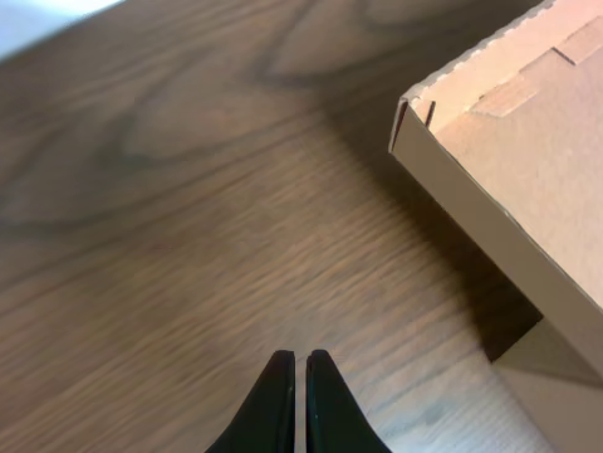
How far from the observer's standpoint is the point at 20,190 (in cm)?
25.4

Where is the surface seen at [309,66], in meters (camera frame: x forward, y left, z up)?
(0.293, -0.006, 0.115)

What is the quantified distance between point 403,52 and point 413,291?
175 millimetres

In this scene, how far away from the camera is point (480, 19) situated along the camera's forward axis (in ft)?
1.035

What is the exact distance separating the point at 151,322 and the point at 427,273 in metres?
0.175

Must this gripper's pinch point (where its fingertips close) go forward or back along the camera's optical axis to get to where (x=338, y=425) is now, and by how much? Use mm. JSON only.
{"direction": "back", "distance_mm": 35}

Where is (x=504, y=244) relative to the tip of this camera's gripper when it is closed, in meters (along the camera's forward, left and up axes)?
(0.081, -0.089, 0.026)

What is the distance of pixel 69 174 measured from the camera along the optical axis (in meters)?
0.259

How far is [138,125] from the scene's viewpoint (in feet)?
0.889

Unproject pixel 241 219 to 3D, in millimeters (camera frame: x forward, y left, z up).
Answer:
(262, 39, 4)

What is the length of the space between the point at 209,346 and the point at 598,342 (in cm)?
19.3

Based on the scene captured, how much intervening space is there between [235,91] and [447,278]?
0.627ft

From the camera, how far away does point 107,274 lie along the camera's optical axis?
9.72 inches

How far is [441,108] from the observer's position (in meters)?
0.187

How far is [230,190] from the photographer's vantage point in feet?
0.873

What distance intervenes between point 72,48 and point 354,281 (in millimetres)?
251

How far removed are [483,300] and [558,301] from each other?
0.325 feet

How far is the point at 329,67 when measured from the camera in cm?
29.4

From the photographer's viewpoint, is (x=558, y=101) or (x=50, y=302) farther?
(x=50, y=302)

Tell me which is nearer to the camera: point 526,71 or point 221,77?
point 526,71

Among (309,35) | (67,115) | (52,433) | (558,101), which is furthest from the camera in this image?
(309,35)

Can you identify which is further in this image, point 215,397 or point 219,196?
point 219,196

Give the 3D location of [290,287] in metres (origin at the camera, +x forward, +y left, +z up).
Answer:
(0.255, 0.007, -0.038)

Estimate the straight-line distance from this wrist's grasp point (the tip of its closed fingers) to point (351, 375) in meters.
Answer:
0.164

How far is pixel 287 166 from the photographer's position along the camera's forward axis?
0.273 metres

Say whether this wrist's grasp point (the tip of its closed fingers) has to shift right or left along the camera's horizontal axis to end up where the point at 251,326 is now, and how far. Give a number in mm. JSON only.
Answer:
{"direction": "left", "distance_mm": 28}

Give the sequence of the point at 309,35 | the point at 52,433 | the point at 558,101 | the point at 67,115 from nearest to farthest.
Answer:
the point at 558,101 → the point at 52,433 → the point at 67,115 → the point at 309,35
